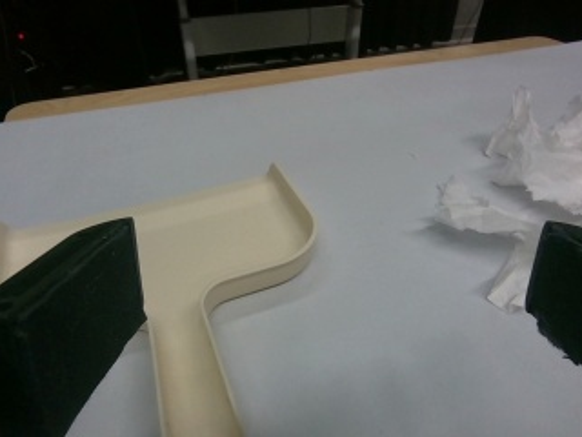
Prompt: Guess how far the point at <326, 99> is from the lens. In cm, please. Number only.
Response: 41.0

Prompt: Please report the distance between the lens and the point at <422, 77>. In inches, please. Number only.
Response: 18.1

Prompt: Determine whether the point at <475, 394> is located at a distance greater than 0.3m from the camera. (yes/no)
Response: no

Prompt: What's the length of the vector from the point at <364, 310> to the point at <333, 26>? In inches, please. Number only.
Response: 74.1

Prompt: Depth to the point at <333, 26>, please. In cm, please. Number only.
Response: 182.7

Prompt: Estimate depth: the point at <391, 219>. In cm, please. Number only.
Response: 26.0

